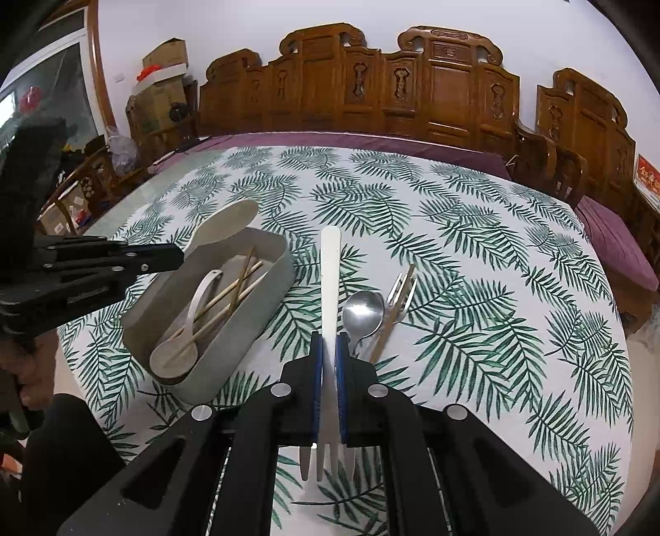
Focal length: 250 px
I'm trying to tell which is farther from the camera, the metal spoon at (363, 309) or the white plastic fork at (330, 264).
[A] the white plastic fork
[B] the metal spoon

B

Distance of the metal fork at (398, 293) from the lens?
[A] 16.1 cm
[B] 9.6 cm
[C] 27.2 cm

C

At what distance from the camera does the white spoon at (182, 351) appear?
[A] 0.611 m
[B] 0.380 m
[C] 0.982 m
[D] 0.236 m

D

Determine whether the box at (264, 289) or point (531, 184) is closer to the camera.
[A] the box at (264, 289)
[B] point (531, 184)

A

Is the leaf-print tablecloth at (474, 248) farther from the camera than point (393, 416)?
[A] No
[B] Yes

B

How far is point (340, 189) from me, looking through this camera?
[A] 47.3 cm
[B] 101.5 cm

A

